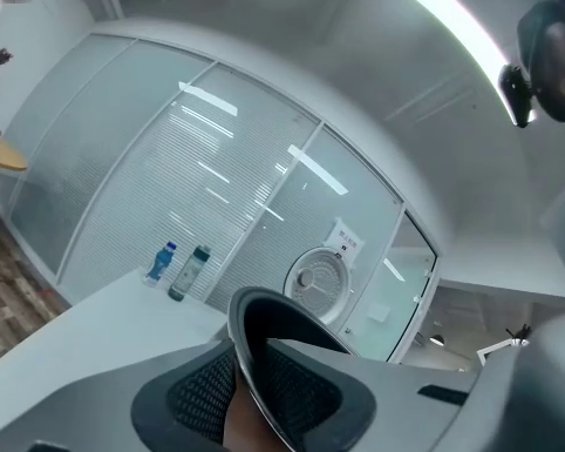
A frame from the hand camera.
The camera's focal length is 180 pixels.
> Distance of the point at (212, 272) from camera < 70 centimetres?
No
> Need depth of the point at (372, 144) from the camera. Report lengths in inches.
65.7 inches
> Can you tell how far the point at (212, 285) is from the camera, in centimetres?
106.6 centimetres
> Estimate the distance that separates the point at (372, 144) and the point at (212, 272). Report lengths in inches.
72.5 inches
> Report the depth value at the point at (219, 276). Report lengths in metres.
1.091 metres
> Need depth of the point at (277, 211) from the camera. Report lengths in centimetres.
127.8 centimetres
